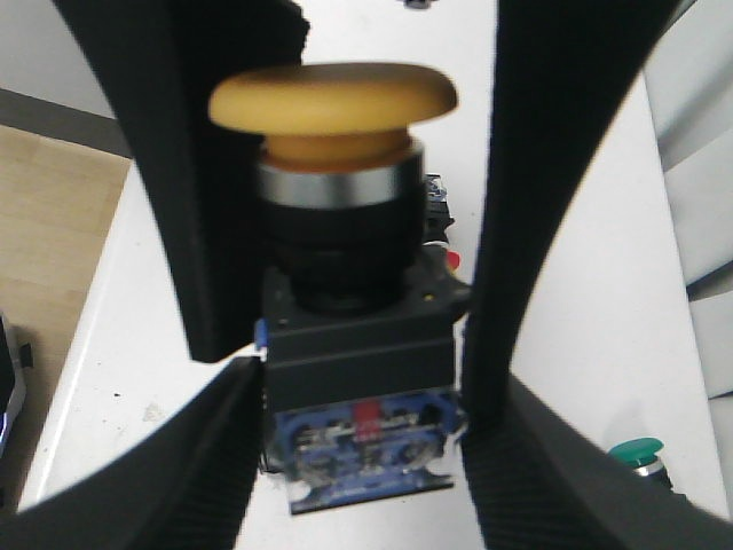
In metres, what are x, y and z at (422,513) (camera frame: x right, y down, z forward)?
(0.037, 0.155, 0.350)

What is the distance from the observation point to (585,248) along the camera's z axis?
470mm

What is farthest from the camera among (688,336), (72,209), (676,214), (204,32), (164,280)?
(72,209)

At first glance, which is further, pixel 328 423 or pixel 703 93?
pixel 703 93

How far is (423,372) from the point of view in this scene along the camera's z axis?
103mm

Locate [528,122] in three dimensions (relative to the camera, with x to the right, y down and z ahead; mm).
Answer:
(24, -20, 81)

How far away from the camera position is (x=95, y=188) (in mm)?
1164

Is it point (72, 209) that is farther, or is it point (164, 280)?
point (72, 209)

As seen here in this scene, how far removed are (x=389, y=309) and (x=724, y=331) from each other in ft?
1.452

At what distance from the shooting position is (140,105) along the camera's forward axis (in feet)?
0.299

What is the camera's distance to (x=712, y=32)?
1.591 ft

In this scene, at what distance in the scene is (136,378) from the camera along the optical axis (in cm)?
32.6

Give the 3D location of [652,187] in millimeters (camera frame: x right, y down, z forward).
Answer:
(265, -68, 520)

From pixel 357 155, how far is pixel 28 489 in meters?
0.299

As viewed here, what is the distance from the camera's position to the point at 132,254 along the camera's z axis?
13.84 inches

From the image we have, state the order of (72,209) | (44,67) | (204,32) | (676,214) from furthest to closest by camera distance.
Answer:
(72,209) > (44,67) > (676,214) > (204,32)

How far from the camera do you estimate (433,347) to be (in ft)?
0.336

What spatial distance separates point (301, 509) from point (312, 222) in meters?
0.056

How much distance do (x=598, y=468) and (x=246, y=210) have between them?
71mm

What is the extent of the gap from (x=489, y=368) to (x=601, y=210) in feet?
1.432

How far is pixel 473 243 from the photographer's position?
44.0 cm

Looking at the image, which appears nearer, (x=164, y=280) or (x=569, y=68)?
(x=569, y=68)

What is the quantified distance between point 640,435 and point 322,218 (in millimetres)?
410
